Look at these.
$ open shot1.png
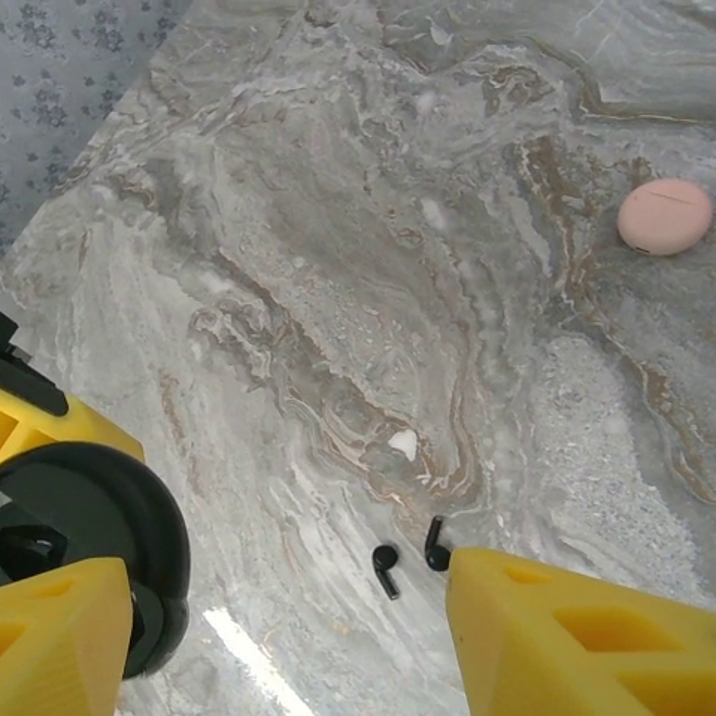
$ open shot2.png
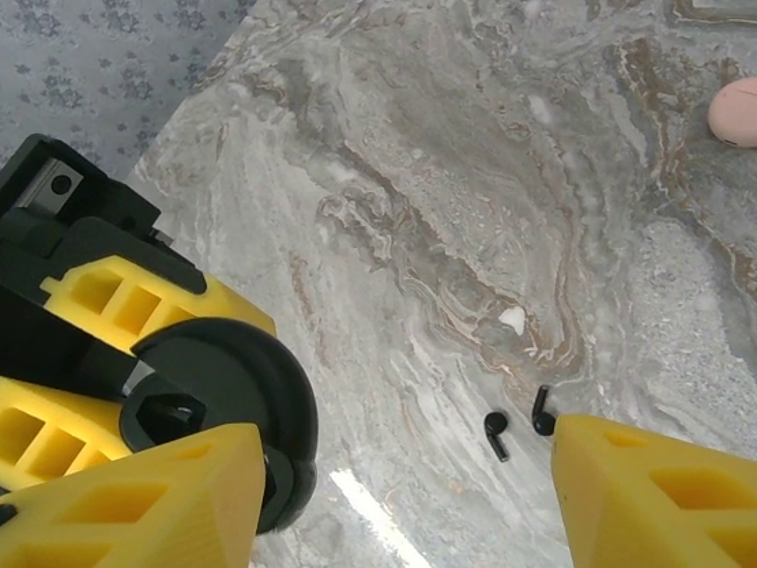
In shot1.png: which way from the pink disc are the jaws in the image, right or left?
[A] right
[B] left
B
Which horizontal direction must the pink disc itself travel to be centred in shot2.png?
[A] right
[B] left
B
